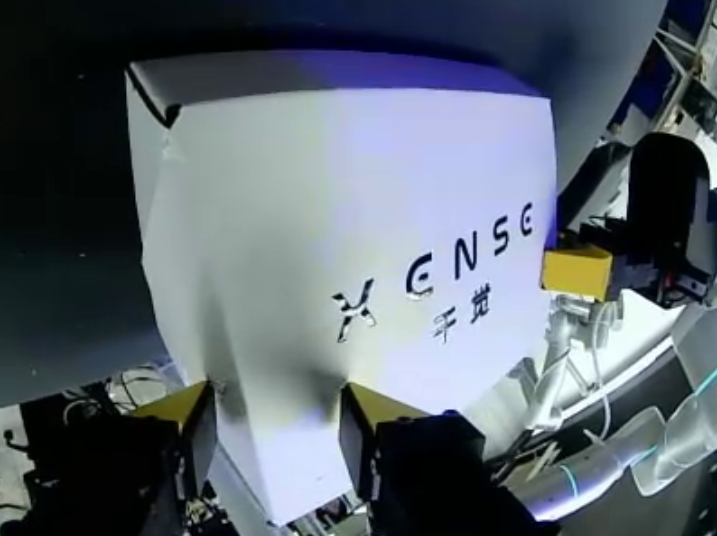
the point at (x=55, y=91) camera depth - 7.1 centimeters
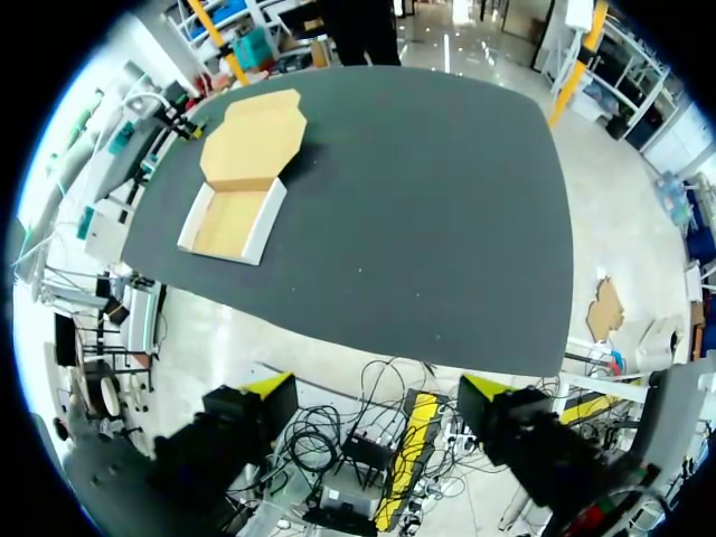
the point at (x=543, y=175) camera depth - 32.8 centimeters
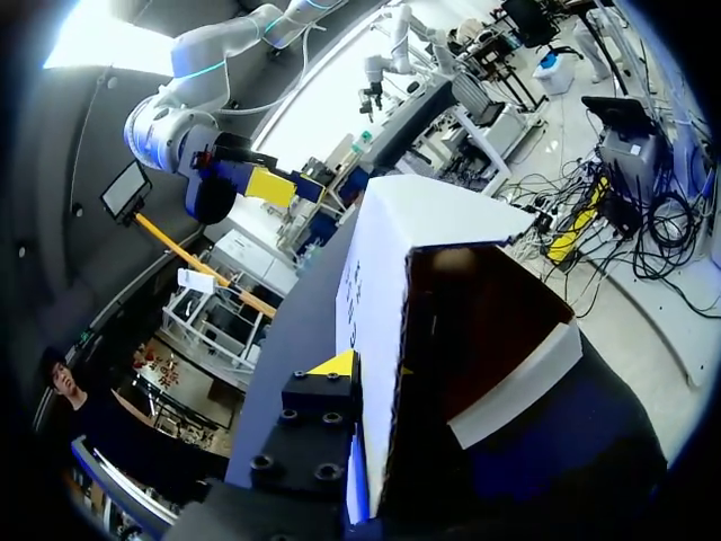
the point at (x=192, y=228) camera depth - 408.1 centimeters
